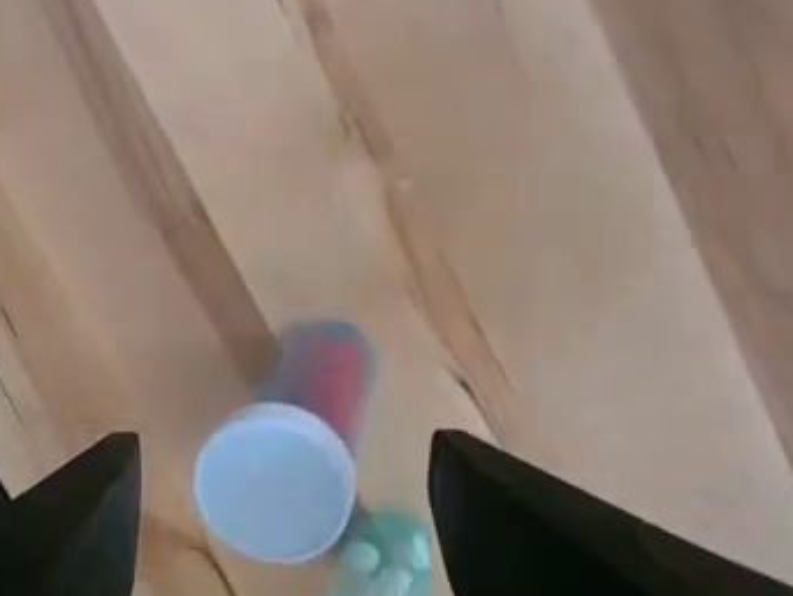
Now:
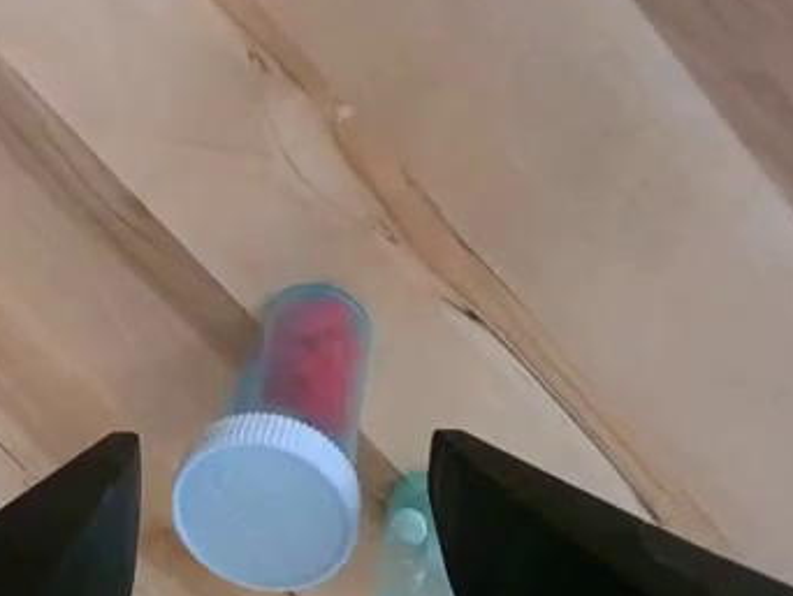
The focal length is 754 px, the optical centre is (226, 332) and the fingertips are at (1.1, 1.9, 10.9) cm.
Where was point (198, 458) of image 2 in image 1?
[224, 431]
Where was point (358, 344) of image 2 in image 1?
[364, 381]
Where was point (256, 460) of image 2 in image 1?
[277, 441]
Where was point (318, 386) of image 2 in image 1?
[328, 403]
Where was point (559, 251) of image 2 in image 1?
[554, 351]
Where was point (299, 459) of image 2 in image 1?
[315, 447]
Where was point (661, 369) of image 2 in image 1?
[610, 468]
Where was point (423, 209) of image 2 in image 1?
[447, 284]
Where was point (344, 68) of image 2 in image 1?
[414, 148]
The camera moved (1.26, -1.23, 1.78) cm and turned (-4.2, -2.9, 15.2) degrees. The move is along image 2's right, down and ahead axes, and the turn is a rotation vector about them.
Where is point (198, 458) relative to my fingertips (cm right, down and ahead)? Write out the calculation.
Same point in image 1: (224, 431)
Lens distortion: small
With the camera's turn undone = (224, 431) rotated by (4.2, 2.9, -15.2) degrees = (280, 368)
Shift in y = 368 - 458 = -90 px
Pixels from centre = 368 - 332 = 36 px
Depth = (focal length * move down - pixels from centre * move ahead) / shift = (754 * (-1.23) - 36 * 1.78) / (-90) = (-927.42 - 64.08) / (-90) = -991.5 / (-90) = 11.0 cm
Right of the camera = (x - centre x) * depth / focal length = (198 - 226) * 11.0 / 754 = -0.4 cm
Down from the camera = (y - centre y) * depth / focal length = (458 - 332) * 11.0 / 754 = 1.8 cm
From the fingertips = (right, down, depth) - fingertips = (-0.4, 1.8, 11.0) - (1.1, 1.9, 10.9) = (-1.5, -0.1, 0.1) cm
Would the fingertips close on that exact spot? yes
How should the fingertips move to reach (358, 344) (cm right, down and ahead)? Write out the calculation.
Same point in image 1: (364, 381)
Lens distortion: small
With the camera's turn undone = (364, 381) rotated by (4.2, 2.9, -15.2) degrees = (404, 283)
Shift in y = 283 - 344 = -61 px
Pixels from centre = 283 - 332 = -49 px
Depth = (focal length * move down - pixels from centre * move ahead) / shift = (754 * (-1.23) - (-49) * 1.78) / (-61) = (-927.42 - (-87.22)) / (-61) = -840.2 / (-61) = 13.8 cm
Right of the camera = (x - centre x) * depth / focal length = (358 - 226) * 13.8 / 754 = 2.4 cm
Down from the camera = (y - centre y) * depth / focal length = (344 - 332) * 13.8 / 754 = 0.2 cm
From the fingertips = (right, down, depth) - fingertips = (2.4, 0.2, 13.8) - (1.1, 1.9, 10.9) = (1.3, -1.7, 2.9) cm
Would the fingertips close on that exact spot? no
